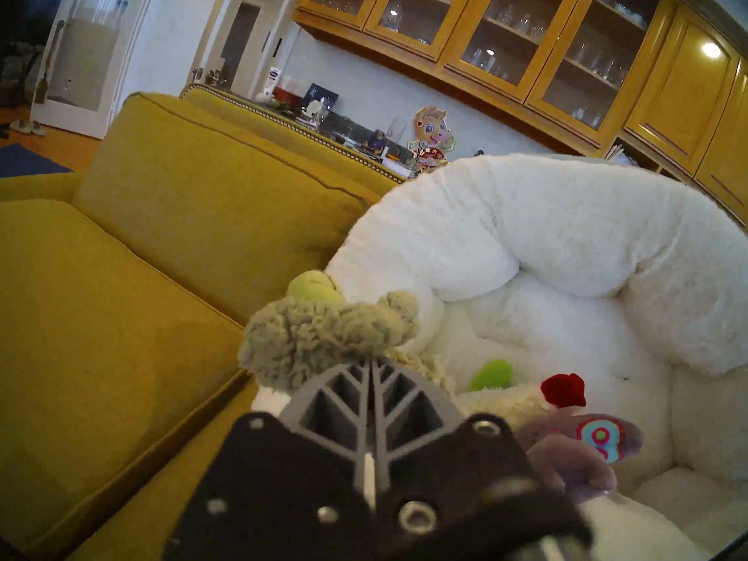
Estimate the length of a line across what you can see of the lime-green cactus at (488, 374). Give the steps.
True size ≈ 4.3 cm
Opposite edges: (473, 376), (512, 373)
Size in the image = √((512 − 473)² + (376 − 373)²) = 39 px
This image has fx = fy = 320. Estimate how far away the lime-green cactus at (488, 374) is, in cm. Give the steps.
Depth = focal length × true size ÷ size in the image = 320 × 4.3 ÷ 39 = 35.3 cm
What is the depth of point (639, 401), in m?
0.303
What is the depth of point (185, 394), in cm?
33.3
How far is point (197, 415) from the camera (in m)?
0.335
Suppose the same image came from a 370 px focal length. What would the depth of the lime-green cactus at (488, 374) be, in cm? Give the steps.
Depth = focal length × true size ÷ size in the image = 370 × 4.3 ÷ 39 = 40.8 cm
